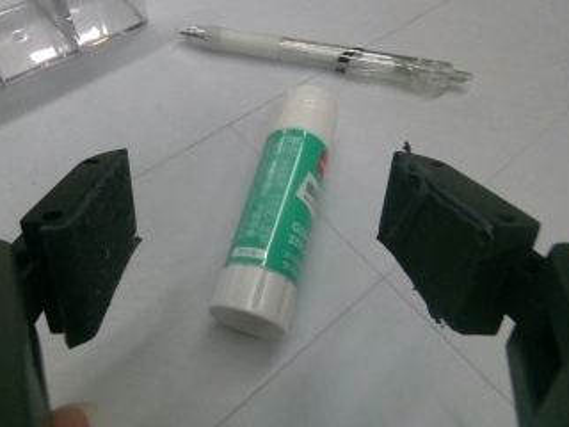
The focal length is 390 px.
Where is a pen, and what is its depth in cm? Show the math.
Pixel: (431, 75)
Edge pixels: (183, 36), (465, 81)
Apparent span = √((465 - 183)² + (81 - 36)²) = 286 px
True span ≈ 14.5 cm
Distance = focal length · true span / apparent span = 390 · 14.5 / 286 = 19.8 cm
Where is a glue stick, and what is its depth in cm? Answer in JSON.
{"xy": [253, 306], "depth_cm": 11.4}
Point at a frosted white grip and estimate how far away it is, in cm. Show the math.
Pixel: (256, 45)
Edge pixels: (205, 37), (277, 47)
Apparent span = √((277 - 205)² + (47 - 37)²) = 73 px
True span ≈ 3.7 cm
Distance = focal length · true span / apparent span = 390 · 3.7 / 73 = 19.8 cm
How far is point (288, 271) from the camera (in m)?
0.120
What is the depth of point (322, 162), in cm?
14.2
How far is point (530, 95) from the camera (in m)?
0.191
